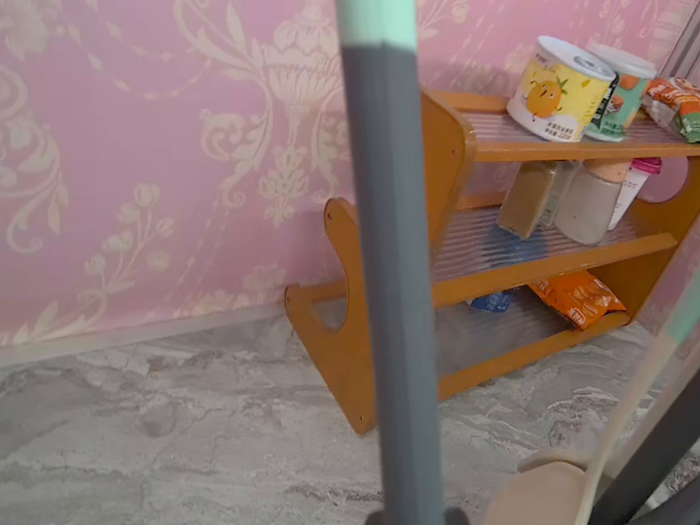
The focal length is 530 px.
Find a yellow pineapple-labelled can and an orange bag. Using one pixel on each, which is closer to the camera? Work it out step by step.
Yellow pineapple-labelled can: at (566, 79), depth ≈ 43.5 cm
Orange bag: at (576, 294), depth ≈ 75.9 cm
Compare the depths: 43.5 < 75.9
Closer to the camera: yellow pineapple-labelled can
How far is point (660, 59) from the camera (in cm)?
79.9
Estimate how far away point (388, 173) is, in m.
0.06
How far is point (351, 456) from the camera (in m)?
0.49
